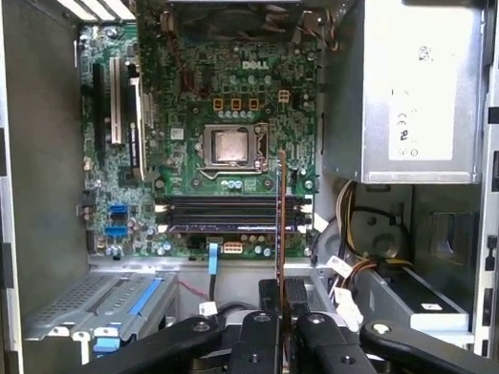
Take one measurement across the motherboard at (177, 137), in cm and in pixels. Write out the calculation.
Real size ≈ 24.2 cm
Endpoints: (83, 137), (315, 137)
Size in pixels = 315 − 83 = 232 px
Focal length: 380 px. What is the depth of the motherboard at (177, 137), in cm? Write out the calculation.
Distance = focal length × real size ÷ size in pixels = 380 × 24.2 ÷ 232 = 39.6 cm
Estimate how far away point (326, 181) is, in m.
0.406
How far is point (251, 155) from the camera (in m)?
0.391
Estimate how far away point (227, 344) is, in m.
0.111
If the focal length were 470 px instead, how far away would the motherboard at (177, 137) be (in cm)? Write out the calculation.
Distance = focal length × real size ÷ size in pixels = 470 × 24.2 ÷ 232 = 49.0 cm
